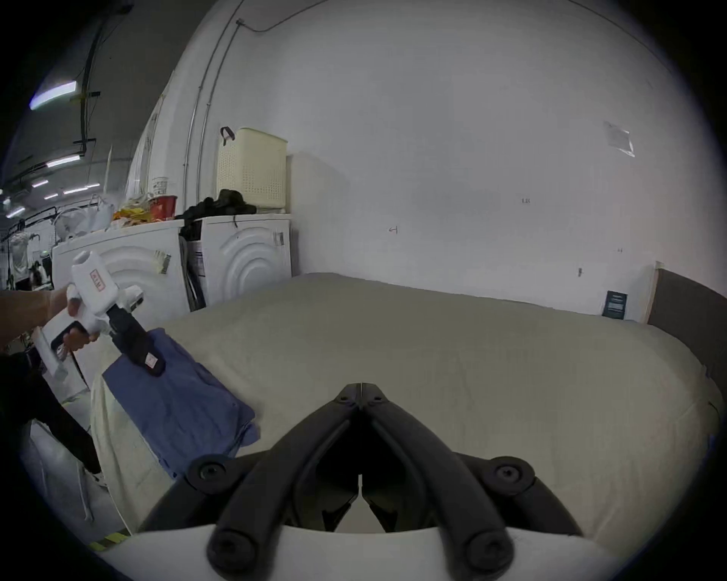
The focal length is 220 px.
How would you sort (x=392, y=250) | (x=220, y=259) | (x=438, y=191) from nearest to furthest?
1. (x=220, y=259)
2. (x=438, y=191)
3. (x=392, y=250)

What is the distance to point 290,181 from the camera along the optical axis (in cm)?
125.9

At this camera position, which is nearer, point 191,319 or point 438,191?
point 191,319

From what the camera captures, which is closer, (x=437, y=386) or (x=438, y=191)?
(x=437, y=386)

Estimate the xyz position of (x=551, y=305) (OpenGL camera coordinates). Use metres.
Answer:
(0.903, -0.071, -0.778)

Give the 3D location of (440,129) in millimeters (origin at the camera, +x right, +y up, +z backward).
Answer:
(373, 787, -813)

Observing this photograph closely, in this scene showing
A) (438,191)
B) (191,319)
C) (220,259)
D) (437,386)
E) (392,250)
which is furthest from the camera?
(392,250)

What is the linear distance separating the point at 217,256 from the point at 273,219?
38.6cm

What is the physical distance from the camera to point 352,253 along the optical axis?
119.2 cm

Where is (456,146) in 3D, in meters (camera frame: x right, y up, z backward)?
(0.437, 0.686, -0.808)

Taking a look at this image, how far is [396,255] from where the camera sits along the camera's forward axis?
1.083 m

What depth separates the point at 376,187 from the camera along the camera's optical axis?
1035 millimetres

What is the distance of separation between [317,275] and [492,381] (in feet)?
3.190

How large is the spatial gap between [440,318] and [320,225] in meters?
0.918

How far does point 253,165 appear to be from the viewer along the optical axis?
920 mm

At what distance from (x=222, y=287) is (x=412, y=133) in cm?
116.7

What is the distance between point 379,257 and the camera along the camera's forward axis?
1.126 m

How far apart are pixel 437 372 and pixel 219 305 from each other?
29.55 inches

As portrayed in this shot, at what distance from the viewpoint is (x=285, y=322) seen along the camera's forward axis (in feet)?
1.911

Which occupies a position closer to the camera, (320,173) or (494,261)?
(494,261)

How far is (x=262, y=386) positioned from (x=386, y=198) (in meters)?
0.990

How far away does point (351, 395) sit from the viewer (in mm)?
95

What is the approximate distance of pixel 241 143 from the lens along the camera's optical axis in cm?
81.6
